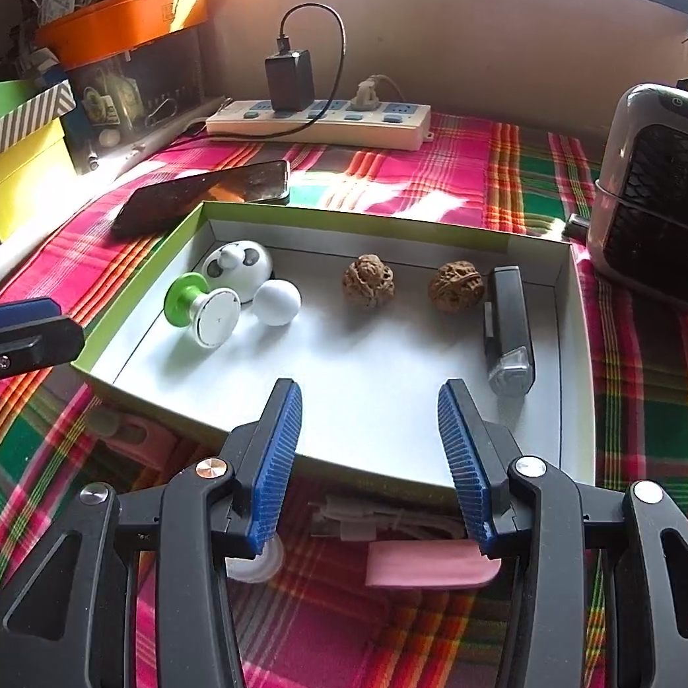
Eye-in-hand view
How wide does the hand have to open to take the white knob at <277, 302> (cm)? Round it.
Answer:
3 centimetres
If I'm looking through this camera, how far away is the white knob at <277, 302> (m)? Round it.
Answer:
0.21 metres
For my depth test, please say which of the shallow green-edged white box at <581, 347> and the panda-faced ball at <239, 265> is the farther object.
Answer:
the panda-faced ball
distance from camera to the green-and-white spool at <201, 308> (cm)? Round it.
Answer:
19 centimetres
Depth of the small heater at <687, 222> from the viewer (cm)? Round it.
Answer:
17 centimetres
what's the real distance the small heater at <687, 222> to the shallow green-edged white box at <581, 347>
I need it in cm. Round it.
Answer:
11 centimetres
